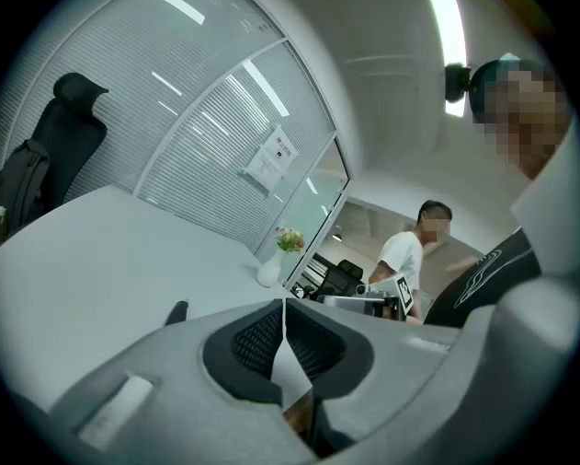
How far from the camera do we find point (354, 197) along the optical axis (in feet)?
7.217

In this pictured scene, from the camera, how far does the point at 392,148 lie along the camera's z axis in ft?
6.953

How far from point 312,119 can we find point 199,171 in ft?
3.906

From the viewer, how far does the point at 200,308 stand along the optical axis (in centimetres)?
30.6

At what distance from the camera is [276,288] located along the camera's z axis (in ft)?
2.342

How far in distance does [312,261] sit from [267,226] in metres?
1.401

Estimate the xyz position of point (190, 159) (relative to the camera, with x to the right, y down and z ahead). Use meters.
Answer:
(-0.621, -0.457, 0.700)

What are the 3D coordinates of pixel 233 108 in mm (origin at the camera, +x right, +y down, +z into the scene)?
(-386, -848, 715)

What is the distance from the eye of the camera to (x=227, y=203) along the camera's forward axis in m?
0.997

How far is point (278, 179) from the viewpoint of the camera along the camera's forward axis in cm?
121.0

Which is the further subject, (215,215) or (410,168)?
(410,168)

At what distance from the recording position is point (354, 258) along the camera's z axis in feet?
18.530

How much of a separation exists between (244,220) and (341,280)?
143.4cm

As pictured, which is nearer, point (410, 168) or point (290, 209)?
point (290, 209)

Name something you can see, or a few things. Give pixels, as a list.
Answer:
- eggplant [176, 312]

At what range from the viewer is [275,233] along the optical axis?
1471mm

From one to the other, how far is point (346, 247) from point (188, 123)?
6.180 meters

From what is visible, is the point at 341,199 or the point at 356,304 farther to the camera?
the point at 341,199
